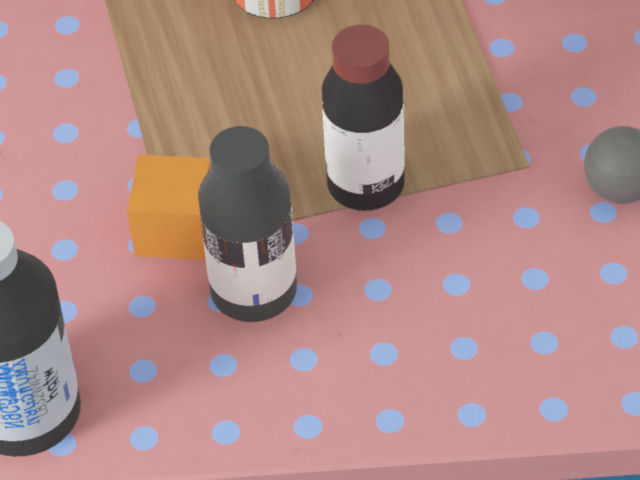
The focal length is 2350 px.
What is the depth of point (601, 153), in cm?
127.2
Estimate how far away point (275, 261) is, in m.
1.224
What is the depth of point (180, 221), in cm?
125.8
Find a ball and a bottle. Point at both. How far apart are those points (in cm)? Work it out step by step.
Ball: pixel (615, 165), depth ≈ 126.7 cm
Bottle: pixel (247, 228), depth ≈ 119.5 cm
Gap across the image ≈ 19.9 cm
Depth gap = 126.7 − 119.5 = 7.2 cm
Straight-line distance = √(gap across the image² + depth gap²) = √(19.9² + 7.2²) = 21.2 cm
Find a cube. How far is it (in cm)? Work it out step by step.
Position in the image: (167, 207)
Edge pixels: (165, 257), (170, 156)
Size in pixels = √((170 − 165)² + (257 − 156)²) = 101 px
Real size ≈ 5.6 cm
Depth = focal length × real size / size in pixels = 2350 × 5.6 / 101 = 130.3 cm
